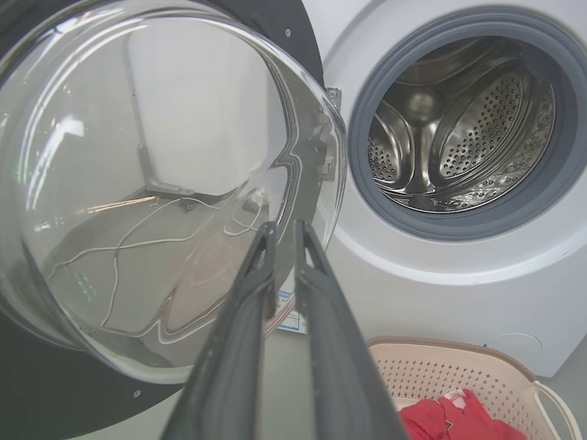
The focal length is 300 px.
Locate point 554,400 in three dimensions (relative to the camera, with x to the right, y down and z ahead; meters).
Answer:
(0.384, 0.267, 0.429)

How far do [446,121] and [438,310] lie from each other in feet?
1.612

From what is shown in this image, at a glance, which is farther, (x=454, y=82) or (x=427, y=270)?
(x=454, y=82)

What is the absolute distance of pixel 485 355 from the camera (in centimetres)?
52.4

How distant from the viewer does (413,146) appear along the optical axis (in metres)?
0.822

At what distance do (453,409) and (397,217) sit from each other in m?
0.345

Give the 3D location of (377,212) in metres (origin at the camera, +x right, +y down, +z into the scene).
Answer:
(0.146, -0.014, 0.528)

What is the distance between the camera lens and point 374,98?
43.9 centimetres

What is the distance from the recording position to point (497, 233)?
49.6 centimetres

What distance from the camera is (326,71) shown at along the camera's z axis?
1.420 feet

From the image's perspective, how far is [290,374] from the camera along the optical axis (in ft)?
2.075

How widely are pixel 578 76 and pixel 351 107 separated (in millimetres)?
294

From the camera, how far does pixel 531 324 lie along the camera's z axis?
0.547 m

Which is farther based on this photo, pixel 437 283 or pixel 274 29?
pixel 437 283

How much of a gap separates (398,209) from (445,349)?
265 mm

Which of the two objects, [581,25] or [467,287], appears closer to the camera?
[581,25]

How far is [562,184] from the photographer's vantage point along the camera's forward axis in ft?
1.438

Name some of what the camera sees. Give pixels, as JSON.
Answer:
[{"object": "clear glass bowl", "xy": [148, 183]}]
